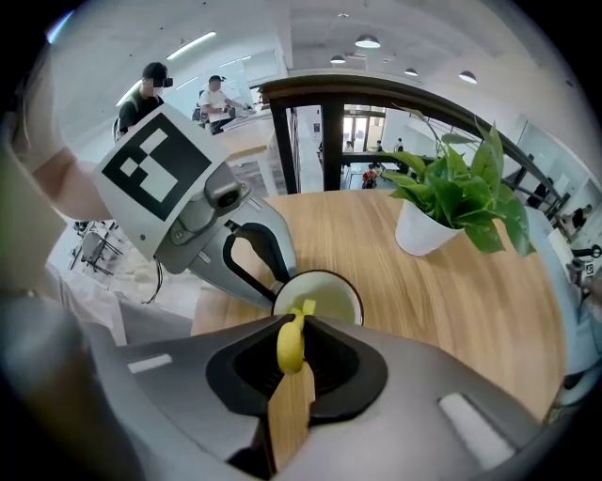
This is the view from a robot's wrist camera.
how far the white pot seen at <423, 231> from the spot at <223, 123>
301.4 centimeters
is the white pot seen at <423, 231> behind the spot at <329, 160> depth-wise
no
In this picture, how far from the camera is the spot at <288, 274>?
15.2 centimeters
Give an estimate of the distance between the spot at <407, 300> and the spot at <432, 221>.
12.7 centimeters
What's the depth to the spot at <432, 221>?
14.9 centimeters
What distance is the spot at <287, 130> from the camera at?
35.2 centimeters
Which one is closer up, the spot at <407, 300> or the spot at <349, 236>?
the spot at <407, 300>
